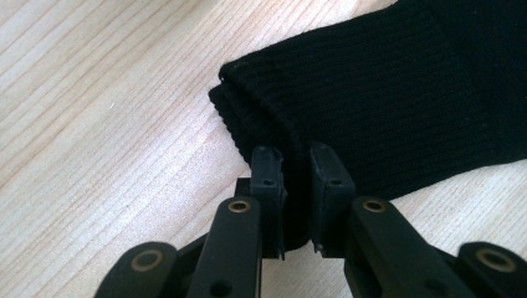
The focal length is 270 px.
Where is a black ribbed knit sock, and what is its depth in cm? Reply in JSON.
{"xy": [395, 85], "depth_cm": 9.8}
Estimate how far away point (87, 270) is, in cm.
11.2
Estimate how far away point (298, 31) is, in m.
0.12
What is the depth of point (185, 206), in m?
0.11
